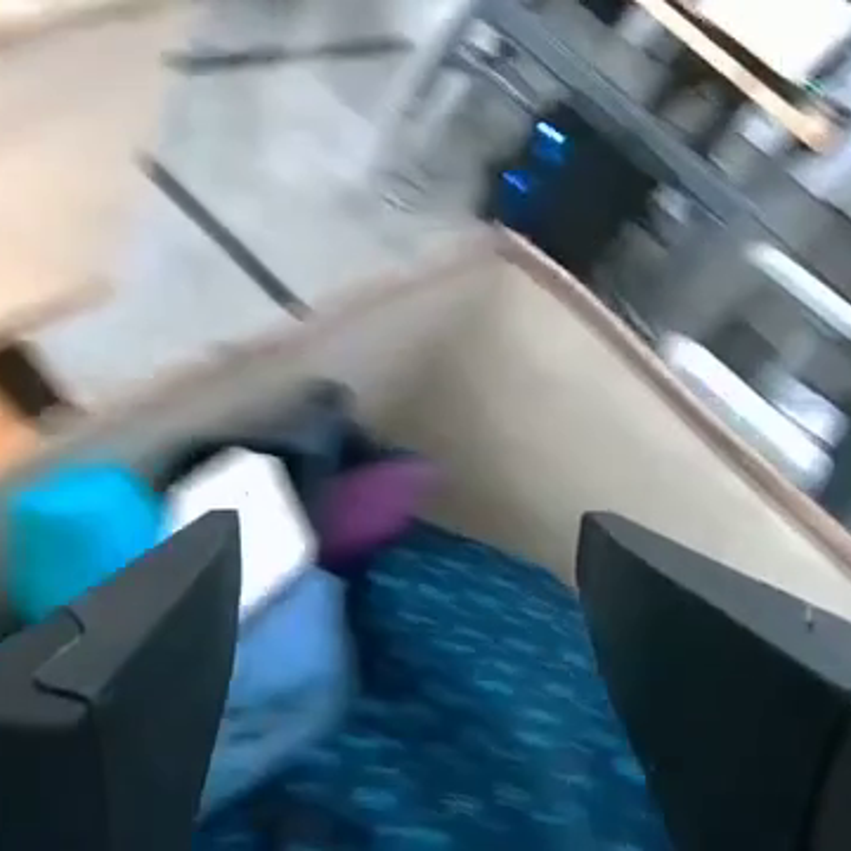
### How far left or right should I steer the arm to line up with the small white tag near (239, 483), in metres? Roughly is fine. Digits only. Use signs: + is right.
-0.04

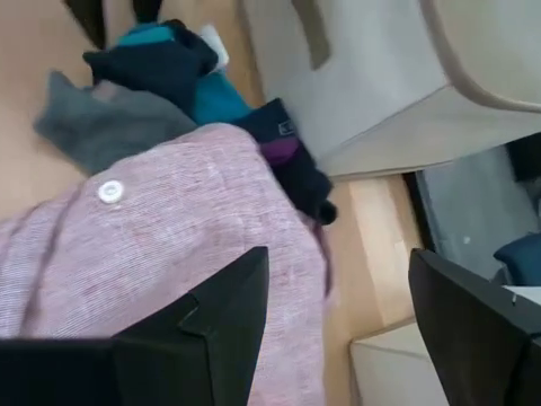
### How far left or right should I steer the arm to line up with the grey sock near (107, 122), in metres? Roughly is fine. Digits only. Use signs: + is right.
-0.15

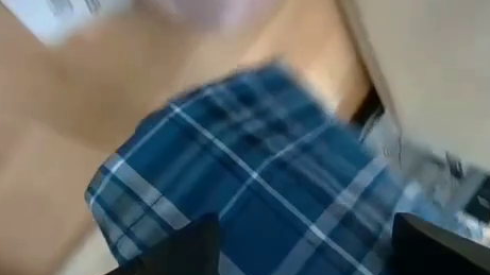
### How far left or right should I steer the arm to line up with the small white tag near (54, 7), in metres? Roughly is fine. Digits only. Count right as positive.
-0.11

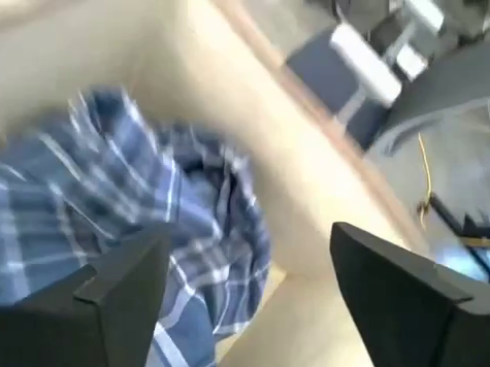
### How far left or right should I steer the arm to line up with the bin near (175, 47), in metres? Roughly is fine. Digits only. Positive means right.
-0.05

